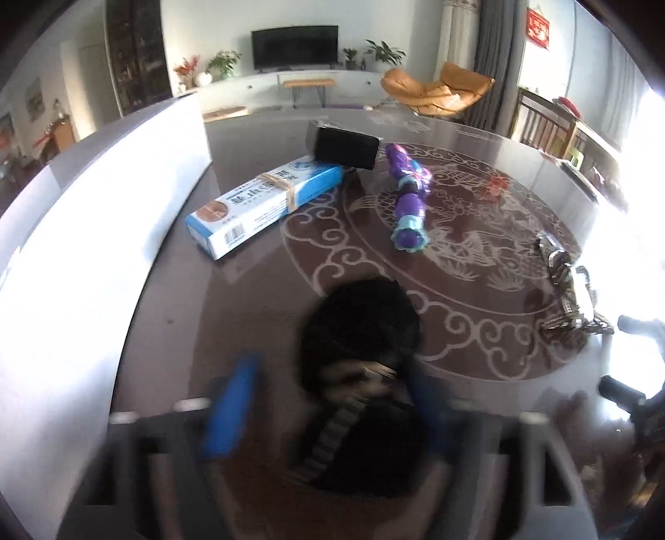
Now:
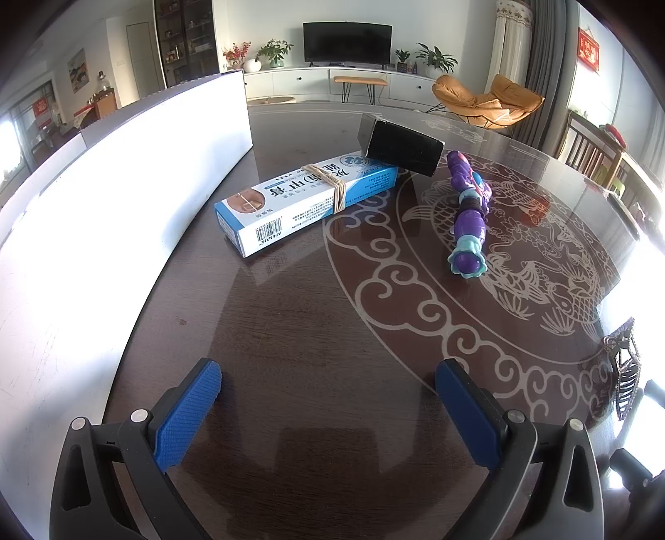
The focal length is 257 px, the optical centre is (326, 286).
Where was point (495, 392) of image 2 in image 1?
[448, 344]
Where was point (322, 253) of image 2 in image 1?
[282, 247]
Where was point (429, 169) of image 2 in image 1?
[370, 164]
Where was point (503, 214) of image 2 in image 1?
[445, 194]
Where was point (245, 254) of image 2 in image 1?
[216, 256]
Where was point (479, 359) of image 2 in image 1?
[429, 317]
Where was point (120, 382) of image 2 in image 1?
[123, 379]
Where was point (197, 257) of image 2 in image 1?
[175, 266]
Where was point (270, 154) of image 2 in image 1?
[228, 167]
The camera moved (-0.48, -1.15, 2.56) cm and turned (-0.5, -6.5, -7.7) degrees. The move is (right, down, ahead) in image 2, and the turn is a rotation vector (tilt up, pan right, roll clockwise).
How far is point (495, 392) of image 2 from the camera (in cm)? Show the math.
Match in image 1: (448, 344)
Lens distortion: too large to triangulate
Depth by eye ≈ 10.4 cm
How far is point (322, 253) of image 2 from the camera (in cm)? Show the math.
Match in image 1: (282, 247)
Lens distortion: small
Without the rotation = (282, 247) rotated by (0.5, 6.5, 7.7) degrees = (317, 242)
Shift in y = 242 - 253 = -11 px
Pixels from centre = 242 - 286 = -44 px
Depth = (focal length × move down - pixels from centre × move ahead) / shift = (257 × (-1.15) - (-44) × 2.56) / (-11) = (-295.55 - (-112.64)) / (-11) = -182.91 / (-11) = 16.6 cm
